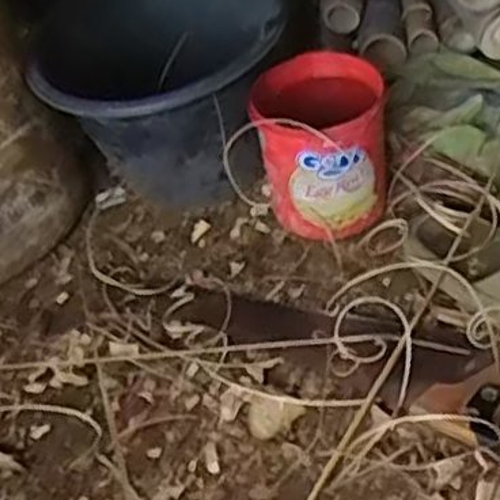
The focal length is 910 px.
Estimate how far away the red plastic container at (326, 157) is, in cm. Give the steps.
Edges: (322, 50), (322, 241)
Physical size ≈ 21.0 cm
Size in pixels = 241 − 50 = 191 px
Depth = focal length × physical size ÷ size in pixels = 910 × 21.0 ÷ 191 = 100.1 cm
